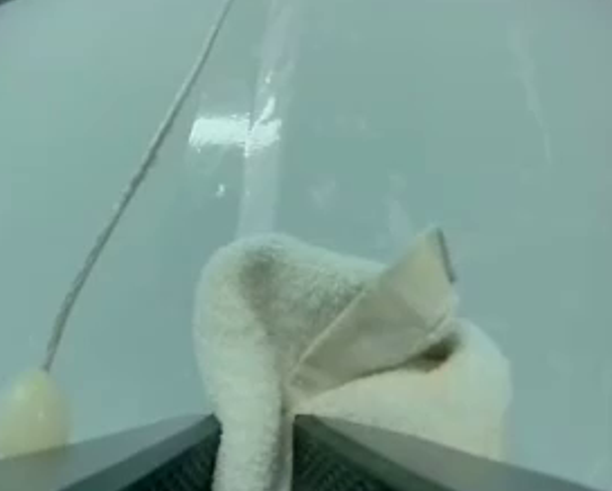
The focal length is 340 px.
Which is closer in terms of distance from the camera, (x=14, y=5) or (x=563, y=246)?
(x=563, y=246)

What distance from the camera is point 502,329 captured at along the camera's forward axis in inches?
5.26

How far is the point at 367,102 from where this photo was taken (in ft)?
0.592

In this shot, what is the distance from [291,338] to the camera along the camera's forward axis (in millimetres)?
114

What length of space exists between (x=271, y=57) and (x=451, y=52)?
11.6cm

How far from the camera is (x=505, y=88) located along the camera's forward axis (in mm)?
186

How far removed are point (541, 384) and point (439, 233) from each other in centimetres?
7.8

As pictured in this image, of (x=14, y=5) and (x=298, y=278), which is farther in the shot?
(x=14, y=5)

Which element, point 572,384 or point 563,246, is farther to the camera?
point 563,246

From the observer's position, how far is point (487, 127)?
17.4cm

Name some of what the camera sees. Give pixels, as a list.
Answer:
- pale bead (23,406)

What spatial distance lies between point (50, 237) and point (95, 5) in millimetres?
246

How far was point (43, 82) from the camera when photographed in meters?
0.203

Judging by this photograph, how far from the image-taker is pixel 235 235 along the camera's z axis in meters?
0.151

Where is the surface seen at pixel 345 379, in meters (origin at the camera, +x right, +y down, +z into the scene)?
(0.014, 0.046, 0.114)

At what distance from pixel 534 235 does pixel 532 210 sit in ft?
0.044

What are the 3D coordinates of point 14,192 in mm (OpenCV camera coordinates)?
(-179, -33, 165)

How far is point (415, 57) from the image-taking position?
19.6 centimetres
